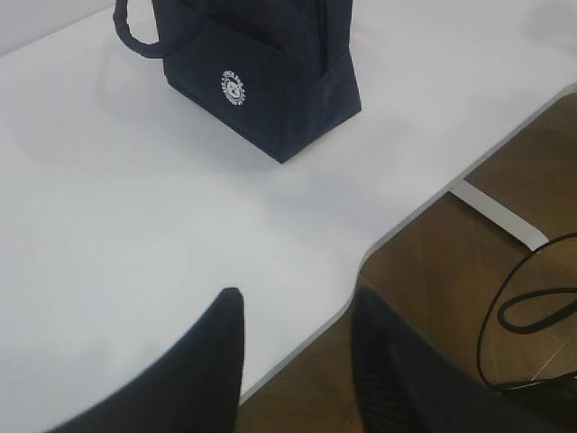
Query: i need the depth for the lunch bag @ (x=262, y=73)
Measure in inches. Answer in JSON.
Result: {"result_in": 15.7}
Query: Does the lunch bag @ (x=262, y=73) lie left or right of the jaws? Answer in JSON.
Result: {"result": "left"}
Query: On the wrist camera, does the arm need to shift up or down to be pointed dead at the lunch bag @ (x=262, y=73)? Answer in JSON.
Result: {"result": "up"}
